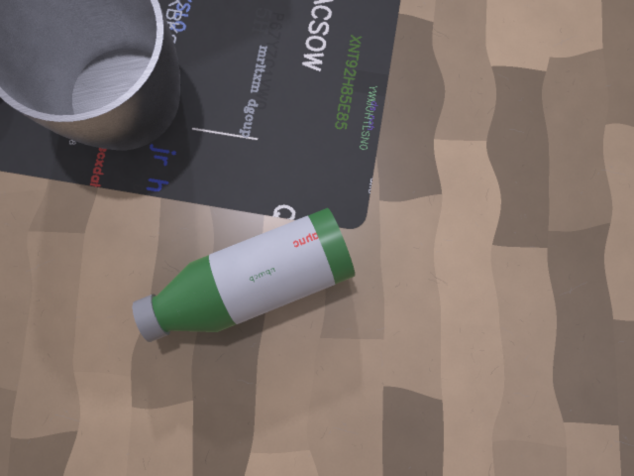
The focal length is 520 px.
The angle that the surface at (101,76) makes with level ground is 0°.
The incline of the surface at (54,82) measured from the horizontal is 77°.
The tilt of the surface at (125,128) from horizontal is 85°.
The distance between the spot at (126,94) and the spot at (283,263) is 14.0 centimeters.
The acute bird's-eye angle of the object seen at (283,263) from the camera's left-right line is 22°.
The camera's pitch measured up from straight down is 10°.
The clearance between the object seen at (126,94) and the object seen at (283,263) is 9.6 centimeters.
